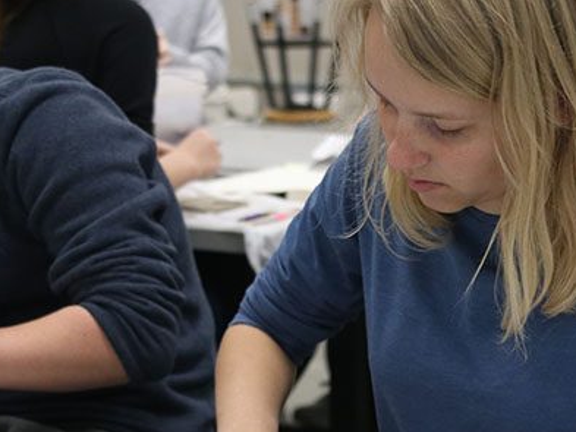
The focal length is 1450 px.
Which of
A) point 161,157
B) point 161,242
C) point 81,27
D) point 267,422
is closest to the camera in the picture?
point 267,422

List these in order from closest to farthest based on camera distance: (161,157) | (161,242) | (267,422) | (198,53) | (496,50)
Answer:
1. (496,50)
2. (267,422)
3. (161,242)
4. (161,157)
5. (198,53)

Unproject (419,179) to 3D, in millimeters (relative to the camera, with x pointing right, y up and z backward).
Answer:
(119, 33, -1303)

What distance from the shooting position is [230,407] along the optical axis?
1522 mm

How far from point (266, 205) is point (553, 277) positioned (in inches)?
58.7

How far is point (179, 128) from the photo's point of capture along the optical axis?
3.15 meters

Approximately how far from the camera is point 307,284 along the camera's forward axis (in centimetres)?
159

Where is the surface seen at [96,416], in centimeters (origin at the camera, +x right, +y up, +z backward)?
(-24, -26, -186)

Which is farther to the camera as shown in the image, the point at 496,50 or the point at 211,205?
the point at 211,205

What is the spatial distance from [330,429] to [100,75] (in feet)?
2.55

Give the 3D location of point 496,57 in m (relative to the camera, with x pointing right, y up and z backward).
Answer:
(0.18, 0.13, -1.23)

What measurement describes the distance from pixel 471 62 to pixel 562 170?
14 cm

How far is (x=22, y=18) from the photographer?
2.44 m

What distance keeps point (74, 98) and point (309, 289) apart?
17.0 inches

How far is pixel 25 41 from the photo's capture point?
241 centimetres

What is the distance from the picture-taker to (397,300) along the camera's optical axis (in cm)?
143

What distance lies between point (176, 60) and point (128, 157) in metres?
2.05

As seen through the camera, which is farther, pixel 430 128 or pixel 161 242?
pixel 161 242

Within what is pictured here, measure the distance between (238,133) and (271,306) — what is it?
7.18 feet

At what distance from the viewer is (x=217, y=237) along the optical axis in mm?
2595

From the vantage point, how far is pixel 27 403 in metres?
1.86

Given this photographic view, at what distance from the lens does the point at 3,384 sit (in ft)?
5.76

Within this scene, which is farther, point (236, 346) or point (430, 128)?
point (236, 346)
